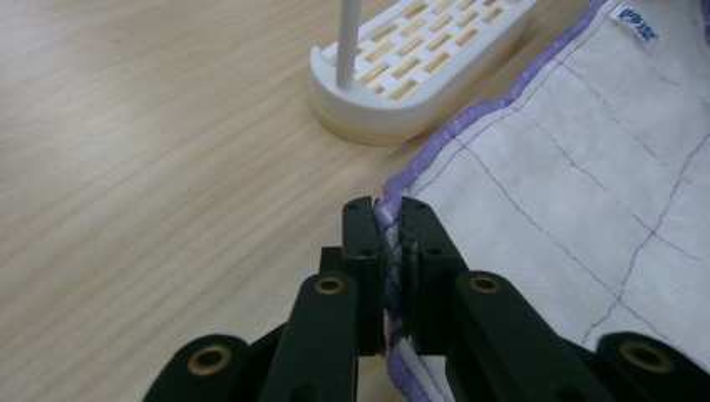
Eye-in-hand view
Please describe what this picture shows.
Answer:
A black gripper holds the edge of a white stitched cloth with a purple border above a table, with a white slotted rack standing nearby.
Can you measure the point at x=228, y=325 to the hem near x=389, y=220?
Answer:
7 cm
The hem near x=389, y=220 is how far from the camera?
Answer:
10 cm
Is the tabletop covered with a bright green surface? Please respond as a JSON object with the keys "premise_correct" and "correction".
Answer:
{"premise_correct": false, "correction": "The tabletop has a light wood-grain surface, not a bright green one."}
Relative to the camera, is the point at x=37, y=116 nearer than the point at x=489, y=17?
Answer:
Yes
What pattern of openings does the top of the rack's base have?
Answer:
It has rows of small rectangular slots.
